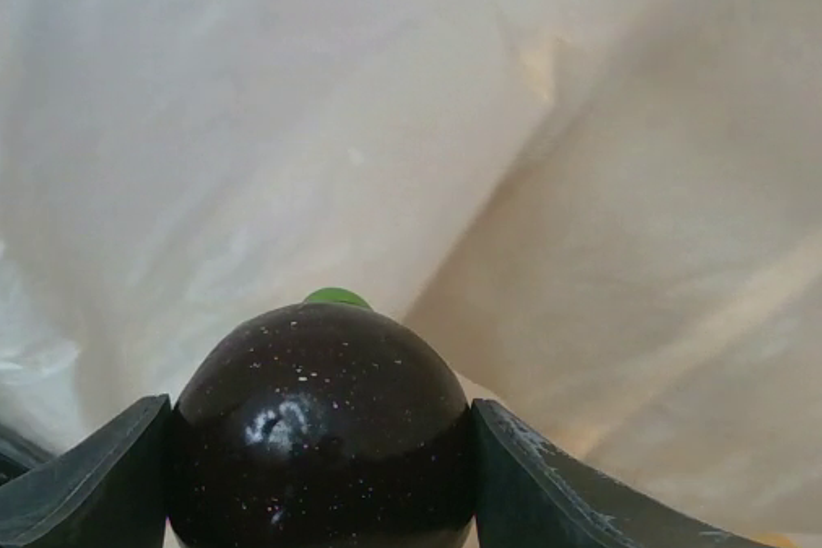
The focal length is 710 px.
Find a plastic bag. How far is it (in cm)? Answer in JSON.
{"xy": [611, 122], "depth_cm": 23.3}
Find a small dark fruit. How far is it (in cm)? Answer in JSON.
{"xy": [319, 472], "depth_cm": 11.9}
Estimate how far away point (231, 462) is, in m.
0.12
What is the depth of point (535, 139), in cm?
24.4
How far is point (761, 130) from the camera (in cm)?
21.1
